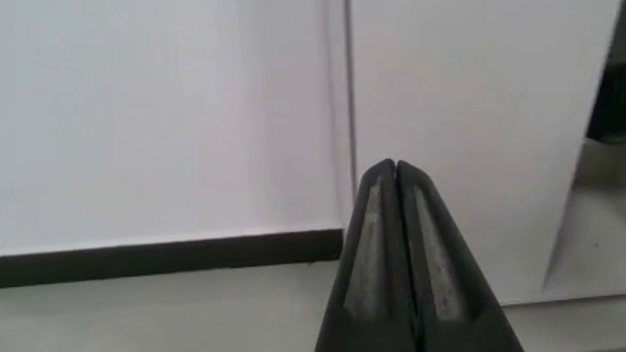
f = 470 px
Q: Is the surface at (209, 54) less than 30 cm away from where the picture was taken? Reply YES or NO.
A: NO
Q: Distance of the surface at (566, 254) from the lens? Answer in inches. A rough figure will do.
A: 24
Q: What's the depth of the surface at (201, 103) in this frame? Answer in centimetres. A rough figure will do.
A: 64
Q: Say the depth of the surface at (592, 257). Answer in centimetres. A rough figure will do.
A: 59
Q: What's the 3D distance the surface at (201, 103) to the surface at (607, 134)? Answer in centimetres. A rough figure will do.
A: 49
